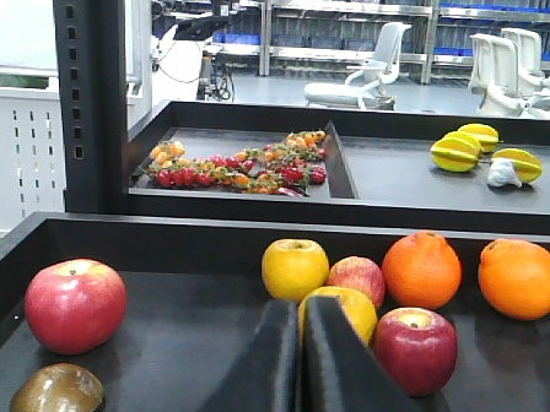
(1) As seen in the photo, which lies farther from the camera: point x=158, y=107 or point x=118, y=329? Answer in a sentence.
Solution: Ranking point x=158, y=107 and point x=118, y=329 by depth, the farther comes out as point x=158, y=107.
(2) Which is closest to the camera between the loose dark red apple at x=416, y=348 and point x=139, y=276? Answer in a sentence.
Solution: From the camera's viewpoint, the closer of the loose dark red apple at x=416, y=348 and point x=139, y=276 is the loose dark red apple at x=416, y=348.
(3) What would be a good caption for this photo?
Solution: Assorted fruit sits in black display trays in a workspace with office chairs behind.
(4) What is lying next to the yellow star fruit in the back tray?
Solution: A white bulb that looks like garlic is next to the star fruit.
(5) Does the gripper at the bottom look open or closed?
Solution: It looks closed or nearly closed.
